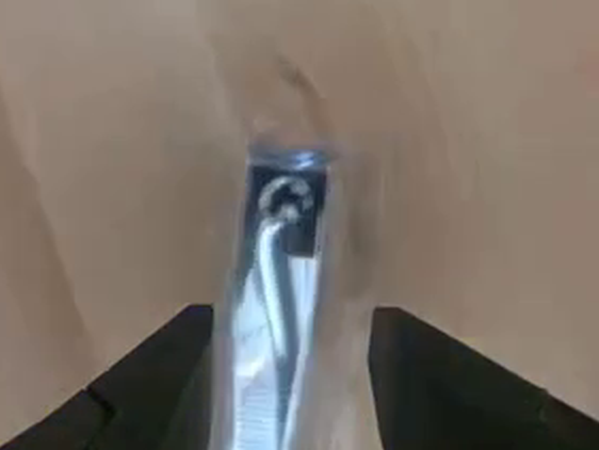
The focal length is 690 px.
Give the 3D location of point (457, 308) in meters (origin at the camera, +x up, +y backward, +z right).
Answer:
(-0.015, -0.133, 0.029)

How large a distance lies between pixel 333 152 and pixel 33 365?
2.87 inches

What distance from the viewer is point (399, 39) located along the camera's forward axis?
0.12 m

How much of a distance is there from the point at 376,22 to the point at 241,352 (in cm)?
6.5

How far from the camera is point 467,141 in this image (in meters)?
0.13

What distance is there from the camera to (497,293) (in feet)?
0.43

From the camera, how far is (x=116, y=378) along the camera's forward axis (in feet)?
0.25

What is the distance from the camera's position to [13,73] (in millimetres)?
123

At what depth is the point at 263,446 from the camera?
0.438 feet

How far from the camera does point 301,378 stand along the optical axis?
132 mm

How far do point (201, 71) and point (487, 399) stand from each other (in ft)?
0.25

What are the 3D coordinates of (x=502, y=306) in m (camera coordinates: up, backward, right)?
(-0.015, -0.133, 0.037)

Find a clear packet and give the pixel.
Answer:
(278, 327)

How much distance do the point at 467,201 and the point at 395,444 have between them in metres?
0.05

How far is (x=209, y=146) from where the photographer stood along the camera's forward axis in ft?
0.41
